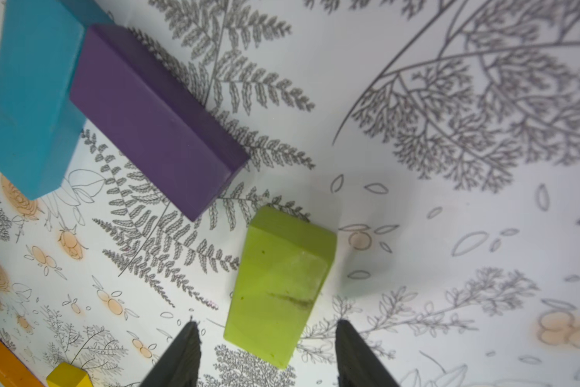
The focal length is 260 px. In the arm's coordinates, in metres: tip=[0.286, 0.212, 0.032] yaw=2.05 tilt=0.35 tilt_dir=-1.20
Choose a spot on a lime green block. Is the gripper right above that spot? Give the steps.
Lime green block: pixel (280, 286)
Going straight down, the gripper lands at: (270, 321)
Gap right in the image ~ 0.004 m
Gap up in the image ~ 0.016 m
Image right, in the arm's axes = (cos(yaw), sin(yaw)) = (cos(2.05), sin(2.05)) = (-0.461, 0.887)
Image up, in the arm's axes = (-sin(yaw), cos(yaw)) = (-0.887, -0.461)
Move = gap right * image right + gap up * image up = 0.004 * (-0.461, 0.887) + 0.016 * (-0.887, -0.461) = (-0.016, -0.004) m
Goal = tip + move = (0.286, 0.212) + (-0.016, -0.004) = (0.270, 0.208) m
Length of the move = sqrt((-0.016)**2 + (-0.004)**2) = 0.016 m
Lined up (within 0.02 m)? 0.016 < 0.02, so yes
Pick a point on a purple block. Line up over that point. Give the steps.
Purple block: pixel (154, 121)
Going straight down, the gripper lands at: (270, 321)
Gap right in the image ~ -0.039 m
Gap up in the image ~ 0.069 m
Image right, in the arm's axes = (cos(yaw), sin(yaw)) = (cos(2.05), sin(2.05)) = (-0.461, 0.887)
Image up, in the arm's axes = (-sin(yaw), cos(yaw)) = (-0.887, -0.461)
Move = gap right * image right + gap up * image up = -0.039 * (-0.461, 0.887) + 0.069 * (-0.887, -0.461) = (-0.043, -0.066) m
Goal = tip + move = (0.286, 0.212) + (-0.043, -0.066) = (0.243, 0.146) m
Length of the move = sqrt((-0.043)**2 + (-0.066)**2) = 0.079 m
Lined up to begin with (within 0.02 m)? 0.079 >= 0.02, so no
